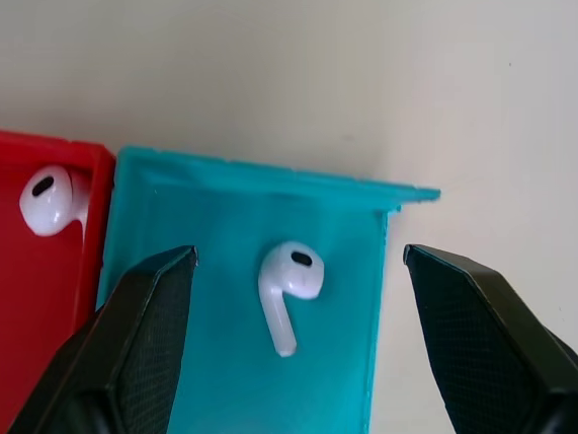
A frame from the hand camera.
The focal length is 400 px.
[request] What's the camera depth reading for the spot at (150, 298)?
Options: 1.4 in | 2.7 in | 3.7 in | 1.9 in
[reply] 2.7 in
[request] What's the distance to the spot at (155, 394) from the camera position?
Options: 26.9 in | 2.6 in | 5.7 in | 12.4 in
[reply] 2.6 in
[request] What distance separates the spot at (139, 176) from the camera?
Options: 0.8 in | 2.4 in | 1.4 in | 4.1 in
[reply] 4.1 in
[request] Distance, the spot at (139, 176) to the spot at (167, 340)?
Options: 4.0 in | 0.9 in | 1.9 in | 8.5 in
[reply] 1.9 in
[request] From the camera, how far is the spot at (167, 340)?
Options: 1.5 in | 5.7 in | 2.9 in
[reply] 2.9 in
